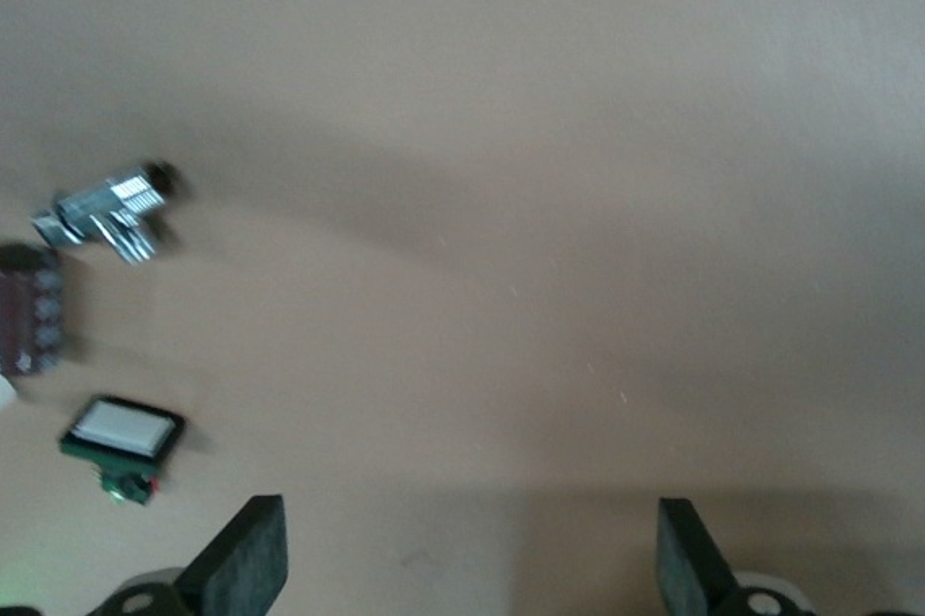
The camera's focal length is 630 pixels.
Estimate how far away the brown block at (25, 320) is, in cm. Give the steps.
Actual span ≈ 6.5 cm
Edge pixels: (25, 244), (25, 376)
Span in pixels = 376 − 244 = 132 px
Distance = focal length × actual span ÷ span in pixels = 630 × 6.5 ÷ 132 = 31.0 cm
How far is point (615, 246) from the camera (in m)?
0.30
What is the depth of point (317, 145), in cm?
27.9
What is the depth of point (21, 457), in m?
0.36
